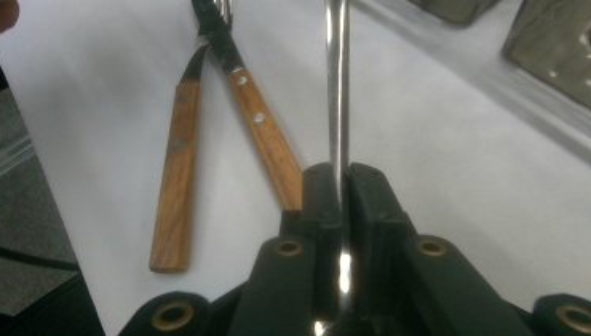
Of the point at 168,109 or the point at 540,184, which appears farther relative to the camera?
the point at 168,109

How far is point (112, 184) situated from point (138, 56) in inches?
3.72

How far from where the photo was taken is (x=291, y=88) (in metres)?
0.20

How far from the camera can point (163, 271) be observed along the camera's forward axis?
16.0 centimetres

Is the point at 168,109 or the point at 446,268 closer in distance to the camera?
the point at 446,268

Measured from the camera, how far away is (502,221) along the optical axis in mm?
148

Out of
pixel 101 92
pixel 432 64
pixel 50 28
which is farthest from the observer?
pixel 50 28

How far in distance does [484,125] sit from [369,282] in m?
0.13

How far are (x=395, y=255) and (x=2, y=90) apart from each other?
57.85 inches

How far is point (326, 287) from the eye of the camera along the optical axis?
0.246ft

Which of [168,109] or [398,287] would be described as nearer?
[398,287]

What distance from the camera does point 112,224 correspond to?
18.0 cm

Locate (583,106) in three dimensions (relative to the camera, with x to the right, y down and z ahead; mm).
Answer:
(143, -30, 165)

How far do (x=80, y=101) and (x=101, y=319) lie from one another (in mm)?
137

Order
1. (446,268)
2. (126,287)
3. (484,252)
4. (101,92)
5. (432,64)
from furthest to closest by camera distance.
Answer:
1. (101,92)
2. (432,64)
3. (126,287)
4. (484,252)
5. (446,268)

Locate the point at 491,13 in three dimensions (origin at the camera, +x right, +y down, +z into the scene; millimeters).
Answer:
(118, -93, 203)

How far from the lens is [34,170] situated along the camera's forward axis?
41.82 inches

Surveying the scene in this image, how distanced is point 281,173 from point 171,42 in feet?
0.45

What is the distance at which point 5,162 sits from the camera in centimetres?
109.3

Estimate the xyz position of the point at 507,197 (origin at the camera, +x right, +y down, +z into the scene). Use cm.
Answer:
(9.6, 1.3, 15.2)

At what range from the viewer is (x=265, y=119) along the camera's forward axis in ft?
0.59

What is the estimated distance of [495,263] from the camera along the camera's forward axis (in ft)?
0.46

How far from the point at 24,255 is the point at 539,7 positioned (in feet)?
3.86
